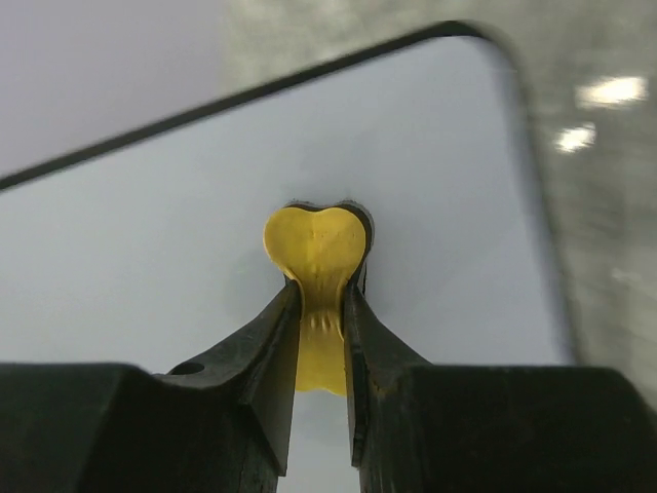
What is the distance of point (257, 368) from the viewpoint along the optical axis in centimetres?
7.4

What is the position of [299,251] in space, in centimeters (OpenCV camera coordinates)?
(-1.2, 0.2, 13.4)

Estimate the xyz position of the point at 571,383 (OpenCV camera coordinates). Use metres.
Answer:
(0.019, 0.012, 0.033)

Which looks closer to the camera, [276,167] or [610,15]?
[610,15]

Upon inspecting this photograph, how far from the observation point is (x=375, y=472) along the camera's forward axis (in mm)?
28

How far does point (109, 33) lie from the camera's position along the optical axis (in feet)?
1.536

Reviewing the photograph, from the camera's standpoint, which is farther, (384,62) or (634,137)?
(384,62)

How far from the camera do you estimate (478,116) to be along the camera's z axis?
16.8 cm

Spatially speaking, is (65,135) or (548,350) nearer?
(548,350)

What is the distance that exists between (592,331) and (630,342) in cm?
1.7

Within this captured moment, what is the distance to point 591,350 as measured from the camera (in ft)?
0.634

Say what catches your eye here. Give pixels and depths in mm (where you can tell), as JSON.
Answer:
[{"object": "whiteboard", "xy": [155, 235]}, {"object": "eraser", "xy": [314, 241], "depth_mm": 133}]

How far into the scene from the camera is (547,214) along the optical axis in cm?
18.8

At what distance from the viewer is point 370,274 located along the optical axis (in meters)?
0.194

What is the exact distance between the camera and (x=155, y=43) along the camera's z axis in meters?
0.513

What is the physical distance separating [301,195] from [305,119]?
35 mm

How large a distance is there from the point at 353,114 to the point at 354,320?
0.110m

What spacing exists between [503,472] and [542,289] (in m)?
0.165
